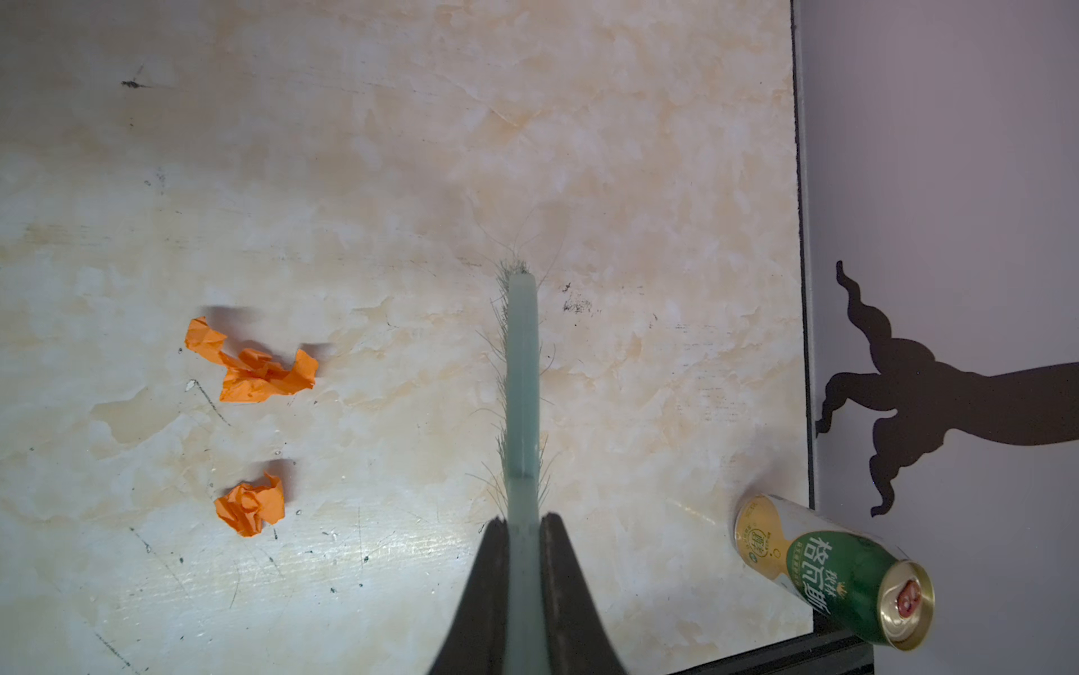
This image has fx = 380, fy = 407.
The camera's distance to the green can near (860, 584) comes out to 9.9 inches.
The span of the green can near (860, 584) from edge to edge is 2.3 inches.
